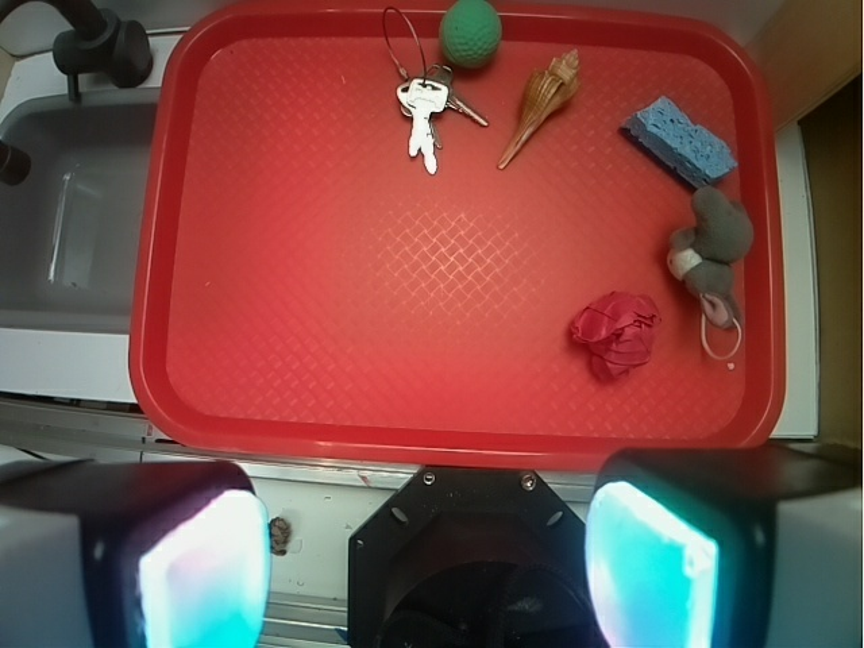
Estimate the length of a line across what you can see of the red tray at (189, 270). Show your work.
True span ≈ 40.6 cm
Edge pixels: (143, 221), (779, 247)
Span in the image = √((779 − 143)² + (247 − 221)²) = 637 px
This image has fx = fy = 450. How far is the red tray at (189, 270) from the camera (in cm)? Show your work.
Depth = focal length × true span / span in the image = 450 × 40.6 / 637 = 28.7 cm
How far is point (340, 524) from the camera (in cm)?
27.8
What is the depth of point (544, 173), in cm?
28.7
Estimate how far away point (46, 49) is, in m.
0.322
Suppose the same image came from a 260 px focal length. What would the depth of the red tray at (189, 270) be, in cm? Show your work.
Depth = focal length × true span / span in the image = 260 × 40.6 / 637 = 16.6 cm
